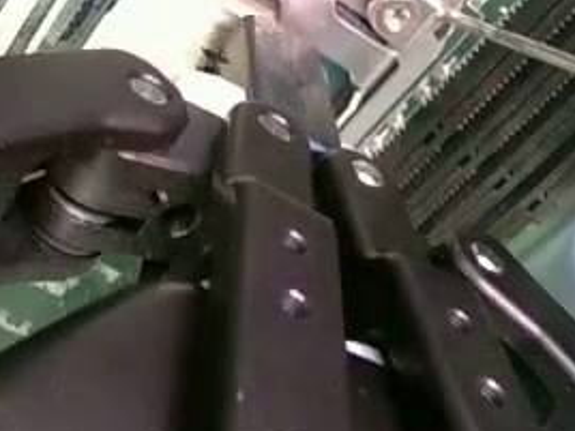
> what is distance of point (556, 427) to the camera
107 millimetres.
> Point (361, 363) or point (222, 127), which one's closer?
Point (361, 363).
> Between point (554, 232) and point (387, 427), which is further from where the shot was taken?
Point (554, 232).
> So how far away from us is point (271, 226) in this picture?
94 millimetres.
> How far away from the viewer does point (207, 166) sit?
113 millimetres.
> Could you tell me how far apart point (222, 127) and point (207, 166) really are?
11 millimetres.
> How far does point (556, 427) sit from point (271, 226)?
43 millimetres.
